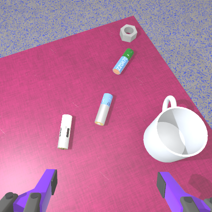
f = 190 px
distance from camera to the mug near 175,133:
407 mm.
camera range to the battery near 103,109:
401 mm.
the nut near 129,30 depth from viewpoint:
509 mm.
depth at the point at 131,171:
375 mm.
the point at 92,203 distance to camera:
348 mm.
